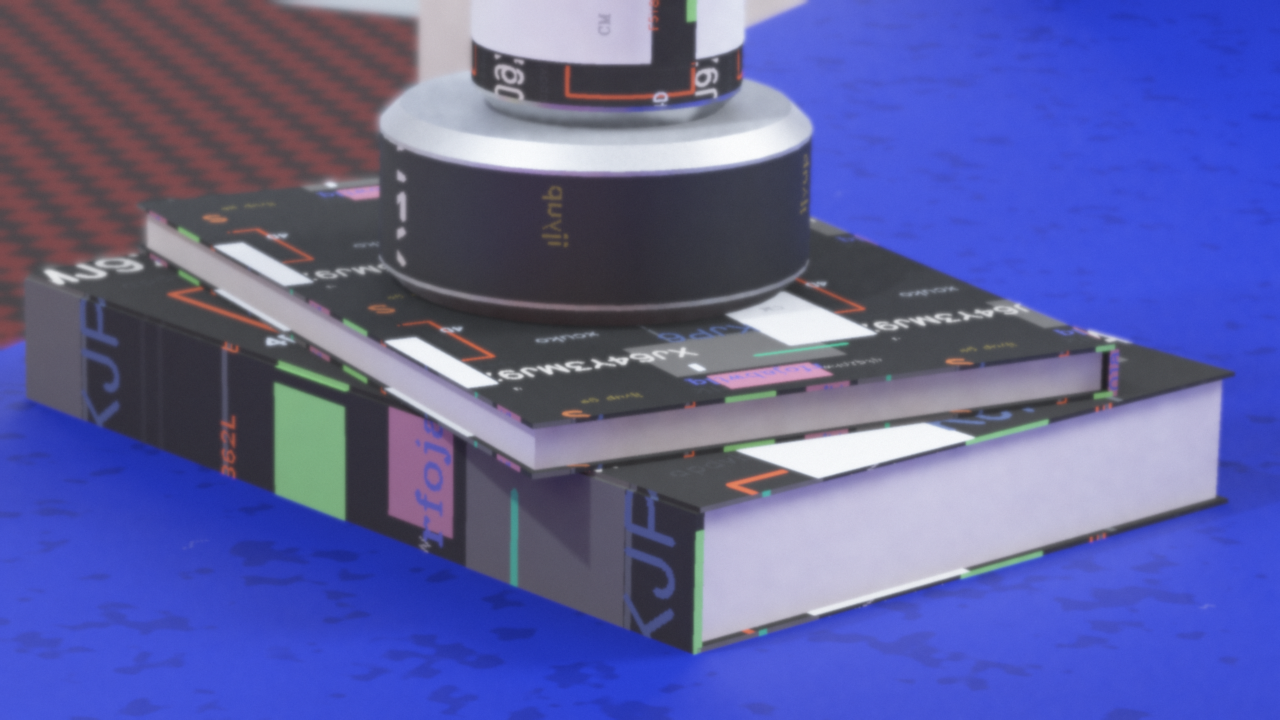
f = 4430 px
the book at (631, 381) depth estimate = 80.3 cm.
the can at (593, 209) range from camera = 83.0 cm.
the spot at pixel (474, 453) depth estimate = 80.8 cm.
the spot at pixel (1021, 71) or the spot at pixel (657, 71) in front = The spot at pixel (657, 71).
